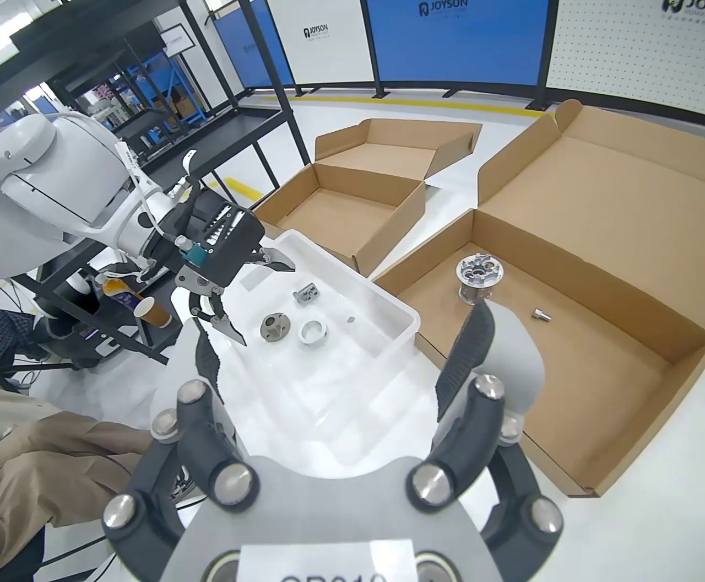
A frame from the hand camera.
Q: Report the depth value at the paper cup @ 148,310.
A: I'd say 0.830 m.
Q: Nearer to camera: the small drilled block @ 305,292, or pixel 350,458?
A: The closer one is pixel 350,458.
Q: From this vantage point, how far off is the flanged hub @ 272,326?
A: Around 0.449 m.
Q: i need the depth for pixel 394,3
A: Around 1.729 m.
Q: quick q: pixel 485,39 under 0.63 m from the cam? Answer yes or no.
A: No.
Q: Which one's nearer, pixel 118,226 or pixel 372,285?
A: Should be pixel 118,226.
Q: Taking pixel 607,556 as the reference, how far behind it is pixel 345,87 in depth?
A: by 2.410 m
